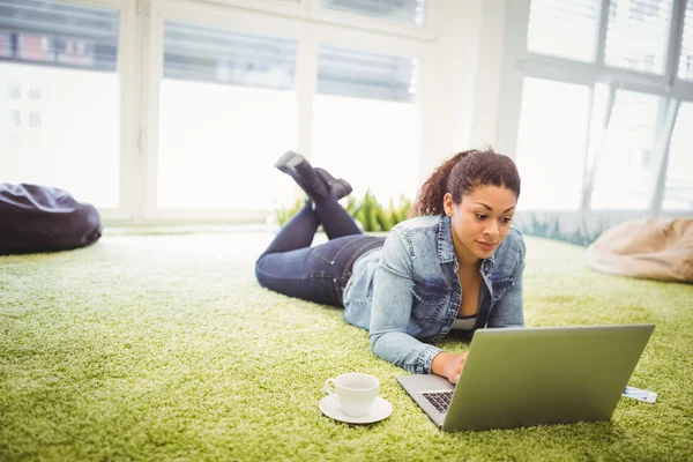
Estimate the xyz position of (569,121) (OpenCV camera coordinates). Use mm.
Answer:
(1609, -786, 3936)

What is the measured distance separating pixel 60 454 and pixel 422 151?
13.6 ft

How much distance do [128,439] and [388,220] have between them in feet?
10.4

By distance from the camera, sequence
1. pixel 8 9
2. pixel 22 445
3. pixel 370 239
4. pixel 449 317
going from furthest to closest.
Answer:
1. pixel 8 9
2. pixel 370 239
3. pixel 449 317
4. pixel 22 445

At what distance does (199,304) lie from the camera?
6.36 feet

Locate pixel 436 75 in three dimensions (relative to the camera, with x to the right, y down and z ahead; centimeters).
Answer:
(78, -135, 474)

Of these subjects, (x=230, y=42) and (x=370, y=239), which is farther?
(x=230, y=42)

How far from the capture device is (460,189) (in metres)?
1.36

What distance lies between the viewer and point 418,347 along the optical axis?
4.33 ft

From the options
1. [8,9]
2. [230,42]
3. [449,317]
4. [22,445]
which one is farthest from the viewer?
[230,42]

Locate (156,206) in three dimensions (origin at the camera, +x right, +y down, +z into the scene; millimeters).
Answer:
(-1375, -180, 3957)

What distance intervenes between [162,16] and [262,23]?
0.72 meters

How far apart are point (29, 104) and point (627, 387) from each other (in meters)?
3.77

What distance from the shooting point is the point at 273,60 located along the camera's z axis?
425 cm

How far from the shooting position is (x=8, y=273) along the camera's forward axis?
2188mm

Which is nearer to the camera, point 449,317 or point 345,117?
point 449,317

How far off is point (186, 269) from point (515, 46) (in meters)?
2.98

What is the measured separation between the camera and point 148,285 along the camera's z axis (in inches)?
84.9

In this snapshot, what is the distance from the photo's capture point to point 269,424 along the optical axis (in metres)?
1.07

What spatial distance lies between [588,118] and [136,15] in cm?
320

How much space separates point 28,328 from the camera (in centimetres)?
155

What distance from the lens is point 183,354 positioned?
1.43m

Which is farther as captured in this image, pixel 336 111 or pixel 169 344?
pixel 336 111
